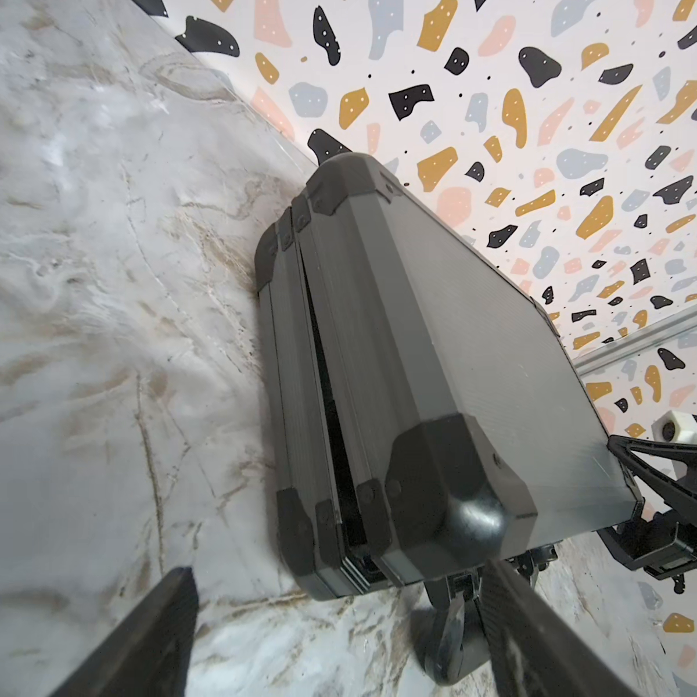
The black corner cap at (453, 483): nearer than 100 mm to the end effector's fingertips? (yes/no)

Yes

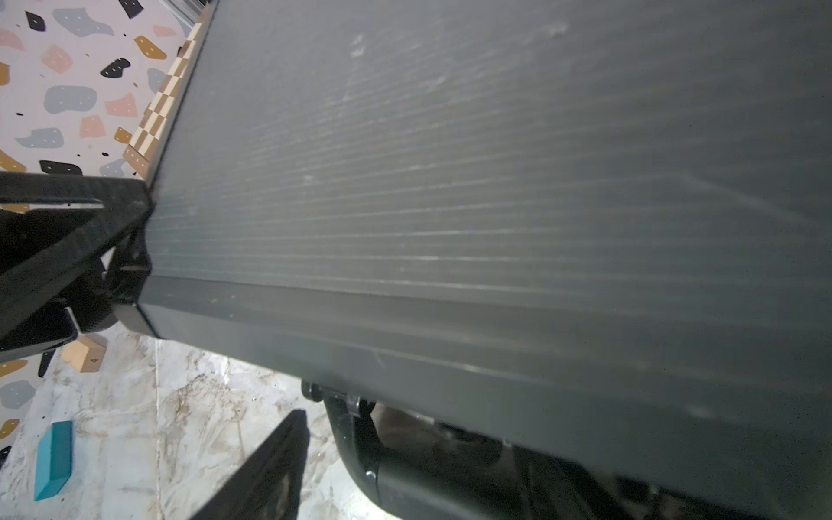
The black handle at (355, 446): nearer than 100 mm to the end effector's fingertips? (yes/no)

Yes

